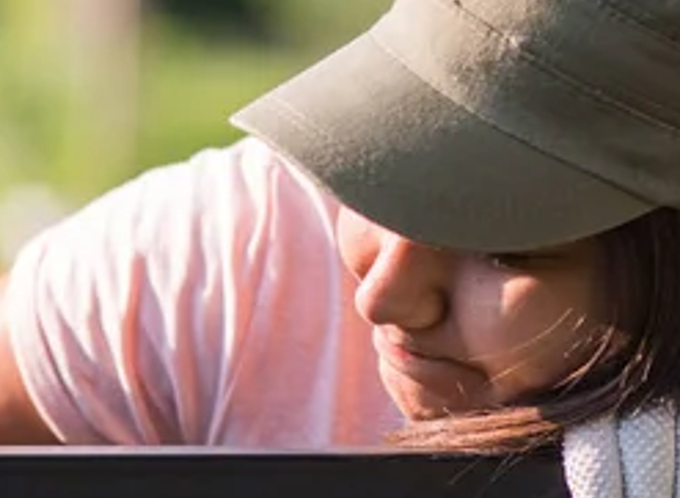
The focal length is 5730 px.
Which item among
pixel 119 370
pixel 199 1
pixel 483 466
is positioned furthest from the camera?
pixel 199 1

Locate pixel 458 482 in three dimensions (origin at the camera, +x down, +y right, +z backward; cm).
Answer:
(13, 7, -317)

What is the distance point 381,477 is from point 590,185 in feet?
1.64

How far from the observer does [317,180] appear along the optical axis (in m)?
3.66

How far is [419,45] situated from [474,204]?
22cm

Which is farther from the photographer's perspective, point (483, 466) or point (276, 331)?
point (276, 331)

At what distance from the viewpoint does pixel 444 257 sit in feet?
12.2

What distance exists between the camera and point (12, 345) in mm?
4365

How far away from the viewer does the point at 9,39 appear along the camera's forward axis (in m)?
45.2

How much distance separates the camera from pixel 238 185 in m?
4.34

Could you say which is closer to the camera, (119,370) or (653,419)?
(653,419)

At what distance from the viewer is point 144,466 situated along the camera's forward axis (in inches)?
123

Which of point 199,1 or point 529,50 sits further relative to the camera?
point 199,1

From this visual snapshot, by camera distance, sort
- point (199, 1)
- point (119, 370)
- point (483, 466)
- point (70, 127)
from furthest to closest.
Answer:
point (199, 1)
point (70, 127)
point (119, 370)
point (483, 466)

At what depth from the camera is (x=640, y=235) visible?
3.70 meters

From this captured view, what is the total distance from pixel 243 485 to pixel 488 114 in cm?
60

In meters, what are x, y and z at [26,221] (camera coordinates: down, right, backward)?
(-0.12, -1.39, -25.36)

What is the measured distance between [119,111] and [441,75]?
105 ft

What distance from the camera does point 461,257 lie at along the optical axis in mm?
3707

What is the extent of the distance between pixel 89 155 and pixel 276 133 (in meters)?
30.9

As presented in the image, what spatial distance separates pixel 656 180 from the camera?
361 centimetres

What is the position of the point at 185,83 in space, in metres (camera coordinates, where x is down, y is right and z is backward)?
(-1.16, -1.08, -40.14)

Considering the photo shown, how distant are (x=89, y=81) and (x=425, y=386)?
3346 centimetres
